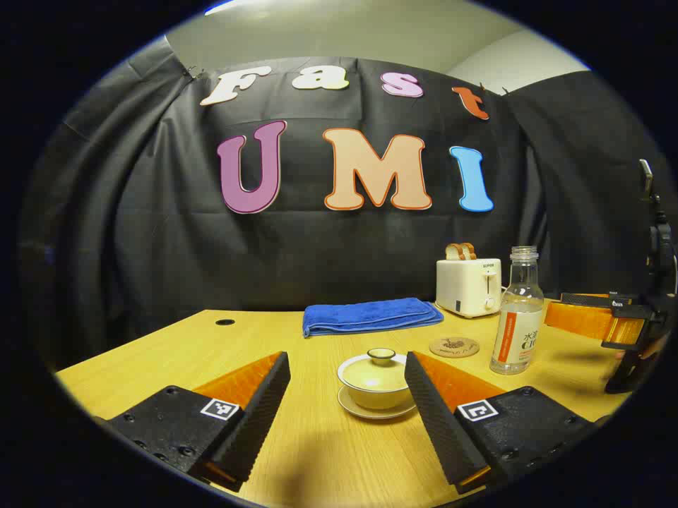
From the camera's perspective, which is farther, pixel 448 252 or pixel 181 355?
pixel 448 252

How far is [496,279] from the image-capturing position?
443mm

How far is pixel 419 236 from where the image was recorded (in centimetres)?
68.6

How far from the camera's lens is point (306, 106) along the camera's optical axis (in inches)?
26.34

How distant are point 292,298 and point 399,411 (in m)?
0.563

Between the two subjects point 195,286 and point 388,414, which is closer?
point 388,414

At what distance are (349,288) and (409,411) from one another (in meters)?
0.521

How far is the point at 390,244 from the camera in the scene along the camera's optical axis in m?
0.685

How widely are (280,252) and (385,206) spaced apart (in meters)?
0.365

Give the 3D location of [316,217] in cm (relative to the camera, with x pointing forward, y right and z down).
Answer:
(67.8, -7.0, -12.6)

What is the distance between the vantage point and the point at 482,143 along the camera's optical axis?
673 mm

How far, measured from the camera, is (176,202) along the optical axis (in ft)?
1.988

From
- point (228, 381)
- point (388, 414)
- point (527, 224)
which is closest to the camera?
point (228, 381)

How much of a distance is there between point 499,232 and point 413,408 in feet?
2.460

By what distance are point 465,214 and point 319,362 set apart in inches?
27.11

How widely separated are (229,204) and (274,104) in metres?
0.476

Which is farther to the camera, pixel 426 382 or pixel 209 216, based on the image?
pixel 209 216

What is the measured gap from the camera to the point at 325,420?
0.566 ft

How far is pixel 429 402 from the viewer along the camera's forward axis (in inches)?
3.08

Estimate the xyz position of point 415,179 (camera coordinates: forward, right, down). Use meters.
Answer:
(0.678, 0.250, -0.280)

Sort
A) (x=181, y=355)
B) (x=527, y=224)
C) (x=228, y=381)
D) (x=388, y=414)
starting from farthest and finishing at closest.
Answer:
1. (x=527, y=224)
2. (x=181, y=355)
3. (x=388, y=414)
4. (x=228, y=381)

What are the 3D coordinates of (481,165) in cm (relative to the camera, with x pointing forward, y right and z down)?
(67.3, 53.4, -38.7)

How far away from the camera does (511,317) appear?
201 mm
